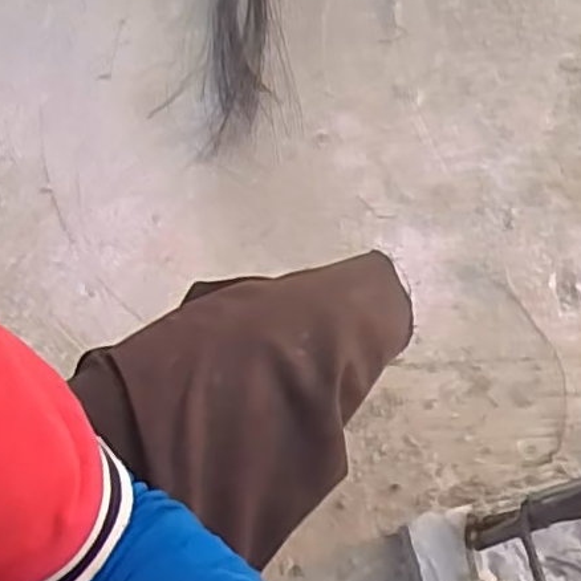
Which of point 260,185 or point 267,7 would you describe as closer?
point 260,185

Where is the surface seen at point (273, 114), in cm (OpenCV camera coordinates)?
(-2.2, -23.8, 101.6)

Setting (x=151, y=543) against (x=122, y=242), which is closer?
(x=151, y=543)

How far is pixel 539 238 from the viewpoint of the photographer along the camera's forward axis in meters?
0.921

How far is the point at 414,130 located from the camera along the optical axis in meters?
0.995

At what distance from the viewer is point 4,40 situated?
113.3 cm

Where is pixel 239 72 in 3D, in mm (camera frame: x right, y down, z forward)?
(-72, -310, 1063)

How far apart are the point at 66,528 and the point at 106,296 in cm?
64.2

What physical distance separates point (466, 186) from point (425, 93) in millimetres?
151

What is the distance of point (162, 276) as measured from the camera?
0.933 m

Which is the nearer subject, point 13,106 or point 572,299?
point 572,299

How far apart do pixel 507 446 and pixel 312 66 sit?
566mm

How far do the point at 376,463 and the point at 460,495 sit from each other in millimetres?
93

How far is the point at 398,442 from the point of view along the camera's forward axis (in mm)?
837

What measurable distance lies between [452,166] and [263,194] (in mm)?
252

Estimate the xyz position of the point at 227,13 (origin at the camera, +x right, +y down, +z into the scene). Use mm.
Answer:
(-93, -410, 1105)

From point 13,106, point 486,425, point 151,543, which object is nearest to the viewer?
point 151,543

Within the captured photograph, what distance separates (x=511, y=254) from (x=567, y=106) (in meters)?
0.239

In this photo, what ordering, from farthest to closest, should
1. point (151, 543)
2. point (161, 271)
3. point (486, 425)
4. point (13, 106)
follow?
point (13, 106) → point (161, 271) → point (486, 425) → point (151, 543)

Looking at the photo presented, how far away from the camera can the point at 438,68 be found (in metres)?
1.029

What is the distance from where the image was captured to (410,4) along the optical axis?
1.091 metres

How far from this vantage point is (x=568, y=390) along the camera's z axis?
2.796 feet

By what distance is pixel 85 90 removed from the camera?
105.8 centimetres
